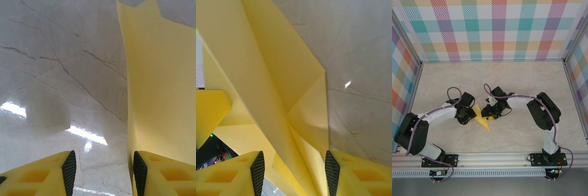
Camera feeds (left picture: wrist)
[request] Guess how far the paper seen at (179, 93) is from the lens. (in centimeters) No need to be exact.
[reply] approximately 12cm
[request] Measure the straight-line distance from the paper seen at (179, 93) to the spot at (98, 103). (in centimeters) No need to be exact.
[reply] approximately 6cm
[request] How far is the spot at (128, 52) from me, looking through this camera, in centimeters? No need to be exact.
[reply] approximately 10cm
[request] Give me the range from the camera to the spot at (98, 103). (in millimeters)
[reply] approximately 107mm
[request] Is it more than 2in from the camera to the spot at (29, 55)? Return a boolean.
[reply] true
